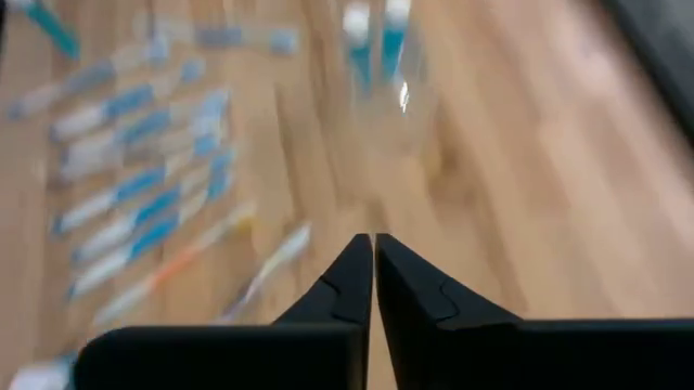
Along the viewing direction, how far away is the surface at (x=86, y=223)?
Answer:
346 mm
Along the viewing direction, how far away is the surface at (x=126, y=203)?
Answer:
352 mm
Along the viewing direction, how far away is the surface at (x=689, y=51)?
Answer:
372 mm
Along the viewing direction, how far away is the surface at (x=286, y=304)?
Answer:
315 mm
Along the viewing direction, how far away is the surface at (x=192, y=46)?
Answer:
413 mm
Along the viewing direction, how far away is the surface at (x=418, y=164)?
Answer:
357 mm
